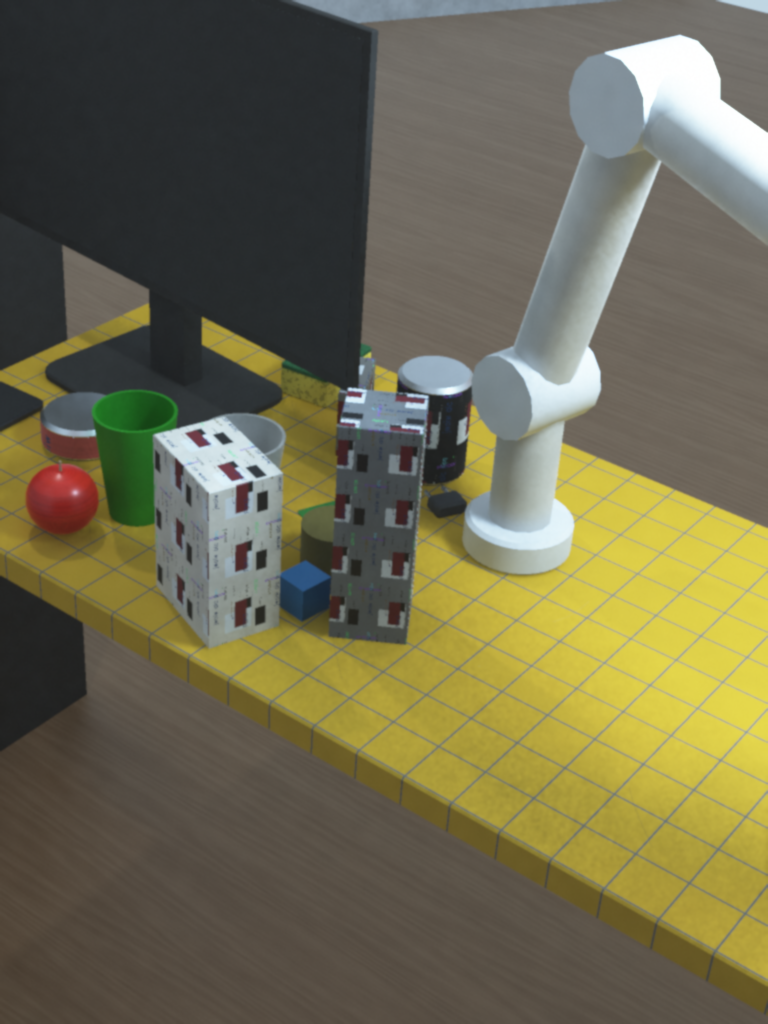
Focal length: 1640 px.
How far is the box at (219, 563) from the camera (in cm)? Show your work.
Physical size ≈ 18.9 cm
Edges: (216, 419), (222, 643)
Size in the image = √((222 - 216)² + (643 - 419)²) = 224 px
Distance = focal length · physical size / size in the image = 1640 · 18.9 / 224 = 138.4 cm
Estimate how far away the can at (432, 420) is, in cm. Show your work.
Physical size ≈ 12.6 cm
Edges: (430, 485), (435, 356)
Size in the image = √((435 - 430)² + (485 - 356)²) = 129 px
Distance = focal length · physical size / size in the image = 1640 · 12.6 / 129 = 160.2 cm
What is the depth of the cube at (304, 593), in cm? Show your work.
Physical size ≈ 5.3 cm
Edges: (304, 620), (306, 561)
Size in the image = √((306 - 304)² + (620 - 561)²) = 59 px
Distance = focal length · physical size / size in the image = 1640 · 5.3 / 59 = 147.3 cm
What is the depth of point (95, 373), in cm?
174.8
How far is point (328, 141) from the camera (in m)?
1.432
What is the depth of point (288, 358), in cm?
158.3
